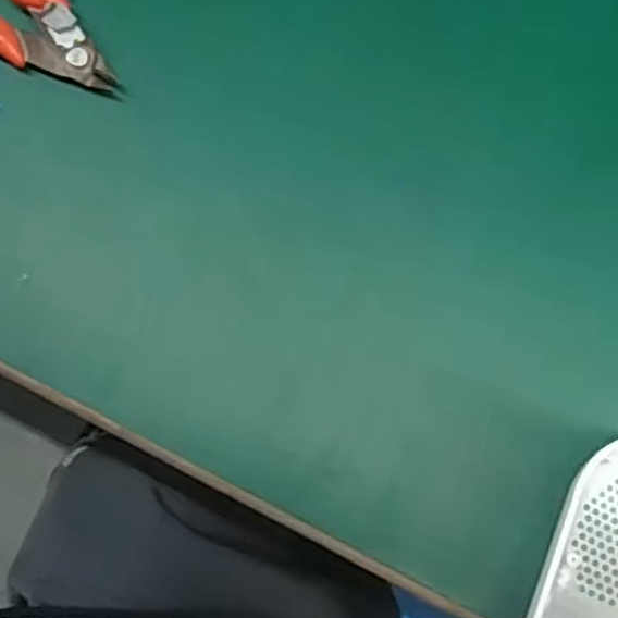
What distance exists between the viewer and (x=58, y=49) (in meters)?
0.26

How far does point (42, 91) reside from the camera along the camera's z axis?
0.26 meters

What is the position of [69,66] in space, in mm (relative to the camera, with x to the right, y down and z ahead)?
(-85, -86, 259)

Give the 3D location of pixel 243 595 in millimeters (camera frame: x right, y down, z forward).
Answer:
(-36, 153, 416)

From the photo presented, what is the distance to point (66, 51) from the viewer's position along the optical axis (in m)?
0.26

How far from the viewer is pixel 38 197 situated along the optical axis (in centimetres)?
26.0

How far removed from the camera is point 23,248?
256 mm

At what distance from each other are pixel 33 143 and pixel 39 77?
0.02m

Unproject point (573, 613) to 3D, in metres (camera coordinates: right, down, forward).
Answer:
(0.082, 0.094, 0.251)

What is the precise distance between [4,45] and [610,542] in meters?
0.26

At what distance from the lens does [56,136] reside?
0.26 m

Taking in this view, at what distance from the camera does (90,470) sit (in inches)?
17.01

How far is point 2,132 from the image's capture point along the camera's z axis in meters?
0.26

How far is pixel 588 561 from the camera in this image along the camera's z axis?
25.4cm
